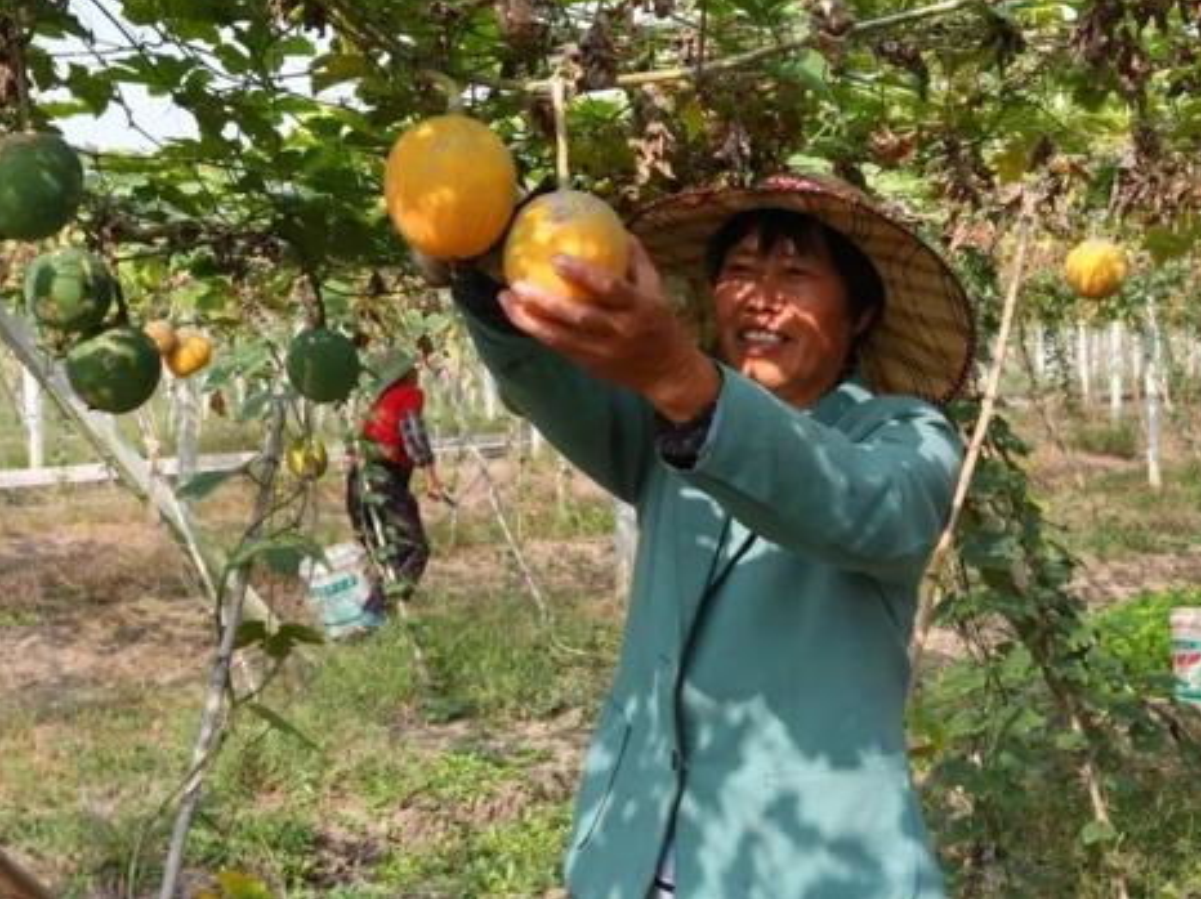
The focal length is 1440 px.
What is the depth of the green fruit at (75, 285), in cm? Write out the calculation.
Endpoints: (24, 289), (115, 290)
Actual size: about 10.7 cm
Size in the image = sqrt((115 - 24)^2 + (290 - 289)^2) = 91 px
Depth = focal length * actual size / size in the image = 1440 * 10.7 / 91 = 169.3 cm
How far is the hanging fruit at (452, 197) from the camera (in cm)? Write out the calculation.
Endpoints: (451, 113), (451, 262)
Actual size: about 11.1 cm
Size in the image = 262 - 113 = 149 px
Depth = focal length * actual size / size in the image = 1440 * 11.1 / 149 = 107.3 cm
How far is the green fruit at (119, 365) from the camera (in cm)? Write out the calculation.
Endpoints: (64, 368), (162, 368)
Actual size: about 11.5 cm
Size in the image = 162 - 64 = 98 px
Depth = focal length * actual size / size in the image = 1440 * 11.5 / 98 = 169.0 cm
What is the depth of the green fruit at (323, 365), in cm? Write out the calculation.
Endpoints: (323, 326), (323, 404)
Actual size: about 10.5 cm
Size in the image = 404 - 326 = 78 px
Depth = focal length * actual size / size in the image = 1440 * 10.5 / 78 = 193.8 cm
